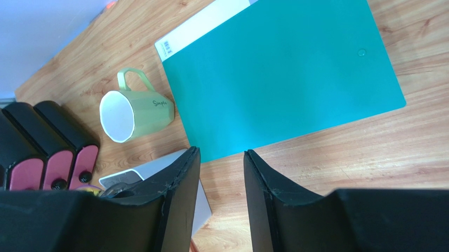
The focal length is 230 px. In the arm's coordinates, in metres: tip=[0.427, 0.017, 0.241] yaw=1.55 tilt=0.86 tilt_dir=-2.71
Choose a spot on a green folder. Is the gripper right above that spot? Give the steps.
Green folder: pixel (279, 73)
Going straight down, the gripper lands at: (284, 121)
Offset right in the picture ~ -0.008 m
Offset up in the picture ~ 0.067 m
Picture right, in the arm's axes = (cos(yaw), sin(yaw)) = (cos(1.55), sin(1.55)) = (0.021, 1.000)
Picture up, in the arm's axes = (-sin(yaw), cos(yaw)) = (-1.000, 0.021)
Move = offset right * picture right + offset up * picture up = -0.008 * (0.021, 1.000) + 0.067 * (-1.000, 0.021) = (-0.067, -0.007) m
New position = tip + move = (0.427, 0.017) + (-0.067, -0.007) = (0.360, 0.010) m
Distance to move = sqrt((-0.067)**2 + (-0.007)**2) = 0.067 m
Lined up (within 0.02 m)? 0.067 >= 0.02, so no
